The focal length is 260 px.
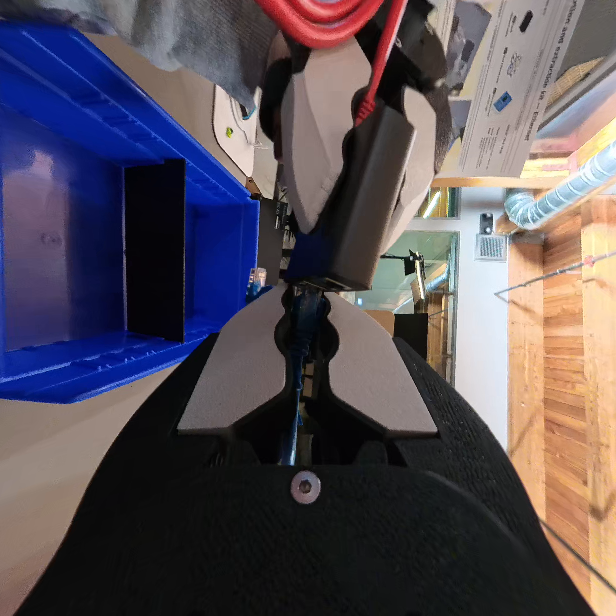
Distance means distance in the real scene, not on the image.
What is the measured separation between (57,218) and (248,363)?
26.6 cm

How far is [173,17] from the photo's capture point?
152 mm

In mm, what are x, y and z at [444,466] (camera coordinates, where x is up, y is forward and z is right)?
(-35, 57, 30)

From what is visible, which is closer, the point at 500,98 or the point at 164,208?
the point at 164,208

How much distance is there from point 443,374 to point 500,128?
3.880 metres

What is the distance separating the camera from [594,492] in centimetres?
214.7

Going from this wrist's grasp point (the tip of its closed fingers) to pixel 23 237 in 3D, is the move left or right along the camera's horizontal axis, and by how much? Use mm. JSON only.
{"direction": "left", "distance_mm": 226}

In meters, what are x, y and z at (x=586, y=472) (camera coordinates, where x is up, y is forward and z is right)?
(-1.696, 2.661, 2.862)

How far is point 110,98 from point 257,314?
0.699ft

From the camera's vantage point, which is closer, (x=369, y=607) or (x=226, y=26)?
(x=369, y=607)

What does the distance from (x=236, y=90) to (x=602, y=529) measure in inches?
143.36

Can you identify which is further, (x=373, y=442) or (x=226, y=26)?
(x=226, y=26)

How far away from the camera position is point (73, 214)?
241mm

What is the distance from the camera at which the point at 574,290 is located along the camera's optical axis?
2974 millimetres

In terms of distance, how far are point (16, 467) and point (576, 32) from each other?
36.02 inches

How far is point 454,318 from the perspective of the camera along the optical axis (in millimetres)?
3728

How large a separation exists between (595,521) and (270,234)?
3457 mm

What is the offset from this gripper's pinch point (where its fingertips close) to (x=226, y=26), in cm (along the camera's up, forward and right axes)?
(16.1, 1.1, -4.9)

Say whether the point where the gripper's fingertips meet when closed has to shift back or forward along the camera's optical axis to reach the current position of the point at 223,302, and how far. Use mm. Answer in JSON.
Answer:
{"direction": "forward", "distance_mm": 279}

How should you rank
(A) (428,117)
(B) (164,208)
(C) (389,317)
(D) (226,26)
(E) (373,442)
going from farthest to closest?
(C) (389,317) → (B) (164,208) → (D) (226,26) → (A) (428,117) → (E) (373,442)

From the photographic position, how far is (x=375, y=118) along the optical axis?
8.9 cm

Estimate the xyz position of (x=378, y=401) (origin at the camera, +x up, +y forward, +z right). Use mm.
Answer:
(-26, 71, 19)

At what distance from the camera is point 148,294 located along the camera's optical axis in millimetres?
294

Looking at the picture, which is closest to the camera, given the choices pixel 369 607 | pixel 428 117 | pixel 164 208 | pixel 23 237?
pixel 369 607

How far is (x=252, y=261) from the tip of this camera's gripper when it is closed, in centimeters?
29.3

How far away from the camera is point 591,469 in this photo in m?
2.194

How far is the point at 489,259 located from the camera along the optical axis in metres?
3.701
